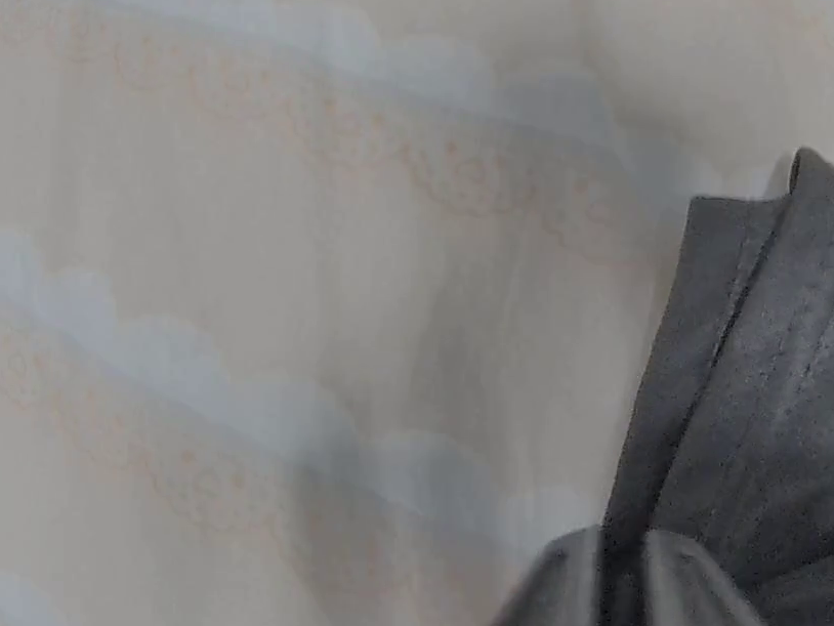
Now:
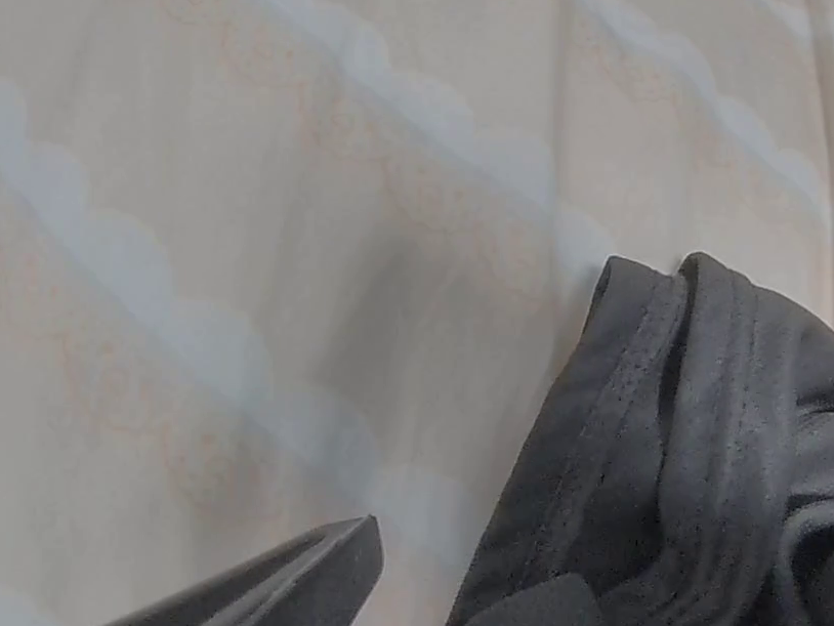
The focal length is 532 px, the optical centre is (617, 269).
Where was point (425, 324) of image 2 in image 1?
[507, 326]
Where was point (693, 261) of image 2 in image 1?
[797, 164]
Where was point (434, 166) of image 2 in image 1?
[463, 138]
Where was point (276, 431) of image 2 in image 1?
[380, 491]
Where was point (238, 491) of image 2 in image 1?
[362, 562]
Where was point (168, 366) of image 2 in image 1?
[252, 455]
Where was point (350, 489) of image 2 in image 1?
[479, 530]
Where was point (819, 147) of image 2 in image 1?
out of view
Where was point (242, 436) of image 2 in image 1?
[348, 506]
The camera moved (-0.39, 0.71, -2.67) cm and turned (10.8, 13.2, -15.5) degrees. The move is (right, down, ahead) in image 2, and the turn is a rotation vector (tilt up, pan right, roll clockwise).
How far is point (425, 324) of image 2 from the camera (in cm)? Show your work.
In image 1: (507, 326)
Lens distortion: small
With the camera's turn undone = (507, 326) rotated by (-10.8, -13.2, 15.5) degrees = (337, 385)
Disparity in x = 337 − 425 = -88 px
Pixels from centre = 337 − 617 = -280 px
Depth = (focal length × move right − pixels from centre × move ahead) / disparity = (532 × (-0.39) − (-280) × (-2.67)) / (-88) = (-207.48 − 747.6) / (-88) = -955.08 / (-88) = 10.9 cm
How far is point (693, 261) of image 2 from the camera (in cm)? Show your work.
In image 1: (797, 164)
Lens distortion: too large to triangulate
Estimated depth ≈ 14.1 cm
